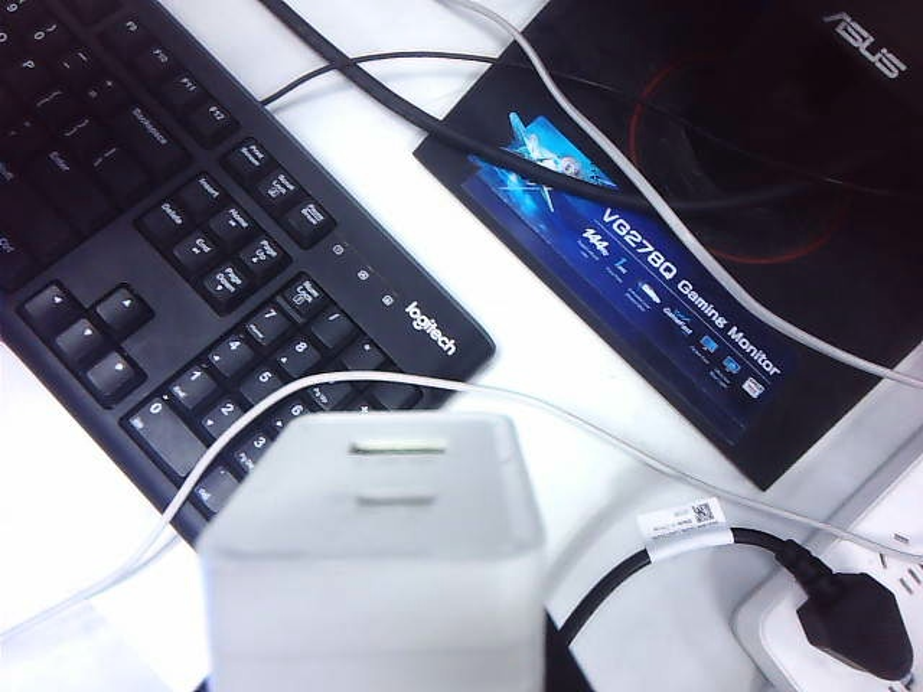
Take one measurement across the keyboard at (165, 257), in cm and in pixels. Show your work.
True size ~ 14.7 cm
Edges: (42, 380), (289, 136)
Size in pixels = sqrt((289 - 42)**2 + (380 - 136)**2) = 347 px
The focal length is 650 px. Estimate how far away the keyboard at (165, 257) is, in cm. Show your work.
Distance from the camera = focal length * true size / size in pixels = 650 * 14.7 / 347 = 27.5 cm
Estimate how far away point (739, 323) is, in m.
0.323
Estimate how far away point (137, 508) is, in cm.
27.2
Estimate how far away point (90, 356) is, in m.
0.267
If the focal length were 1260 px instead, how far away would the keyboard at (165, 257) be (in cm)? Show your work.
Distance from the camera = focal length * true size / size in pixels = 1260 * 14.7 / 347 = 53.4 cm
